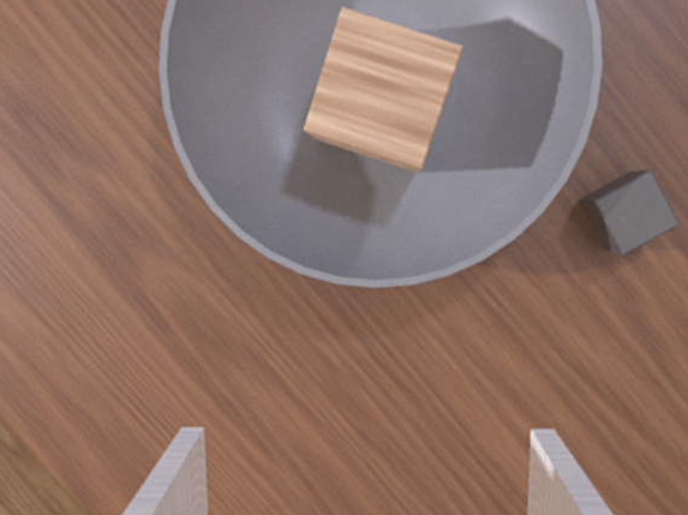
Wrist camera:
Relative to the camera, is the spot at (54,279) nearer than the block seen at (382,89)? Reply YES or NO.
NO
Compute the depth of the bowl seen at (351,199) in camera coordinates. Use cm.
About 29.7 cm
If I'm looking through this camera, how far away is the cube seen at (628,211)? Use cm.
About 27.2 cm
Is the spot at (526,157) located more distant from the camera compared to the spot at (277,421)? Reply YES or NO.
NO
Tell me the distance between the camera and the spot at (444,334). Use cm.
About 30.8 cm
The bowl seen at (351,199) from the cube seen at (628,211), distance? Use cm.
About 11.7 cm
